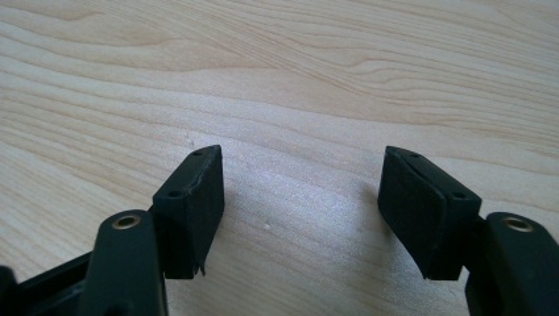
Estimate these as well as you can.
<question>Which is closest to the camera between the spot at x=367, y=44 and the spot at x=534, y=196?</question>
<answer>The spot at x=534, y=196.</answer>
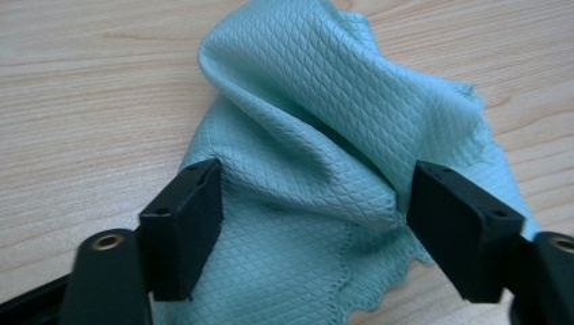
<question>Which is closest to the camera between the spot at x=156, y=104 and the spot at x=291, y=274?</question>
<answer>The spot at x=291, y=274.</answer>
